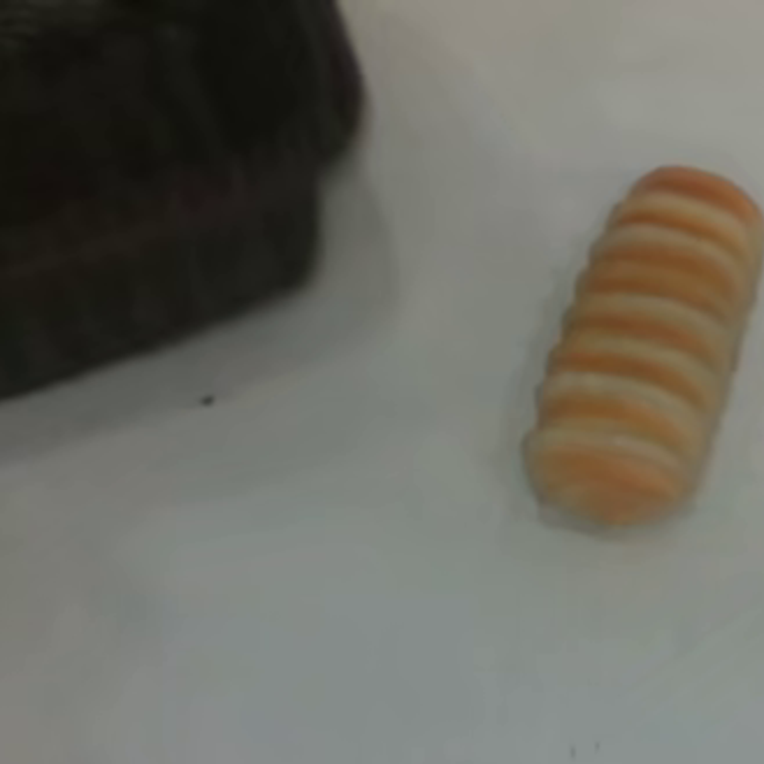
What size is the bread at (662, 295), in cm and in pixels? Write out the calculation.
Real size ~ 13.5 cm
Endpoints: (594, 524), (700, 170)
Apparent size = sqrt((700 - 594)**2 + (524 - 170)**2) = 370 px
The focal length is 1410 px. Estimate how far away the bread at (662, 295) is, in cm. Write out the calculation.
Distance = focal length * real size / apparent size = 1410 * 13.5 / 370 = 51.4 cm
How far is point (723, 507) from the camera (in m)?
0.510
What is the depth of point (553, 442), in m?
0.482
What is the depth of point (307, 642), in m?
0.490
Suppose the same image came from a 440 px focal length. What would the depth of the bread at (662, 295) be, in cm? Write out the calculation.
Distance = focal length * real size / apparent size = 440 * 13.5 / 370 = 16.1 cm
